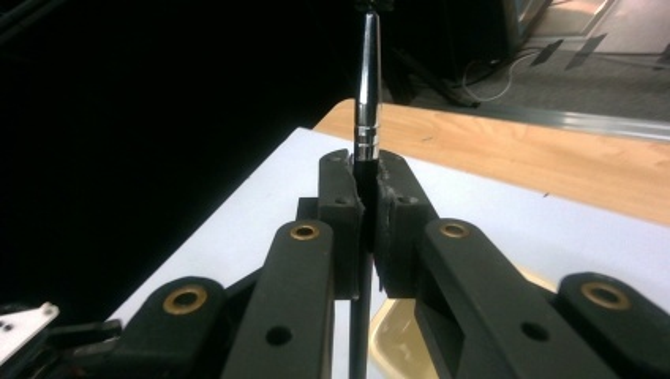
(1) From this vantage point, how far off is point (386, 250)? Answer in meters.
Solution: 0.086 m.
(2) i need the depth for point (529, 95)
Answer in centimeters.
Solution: 138.9 cm.
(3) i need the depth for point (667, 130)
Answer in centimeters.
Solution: 103.3 cm.
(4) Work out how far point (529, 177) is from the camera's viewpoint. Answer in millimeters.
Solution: 351 mm.
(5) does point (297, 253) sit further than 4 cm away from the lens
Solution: Yes.
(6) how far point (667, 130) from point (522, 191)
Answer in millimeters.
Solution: 1110 mm.
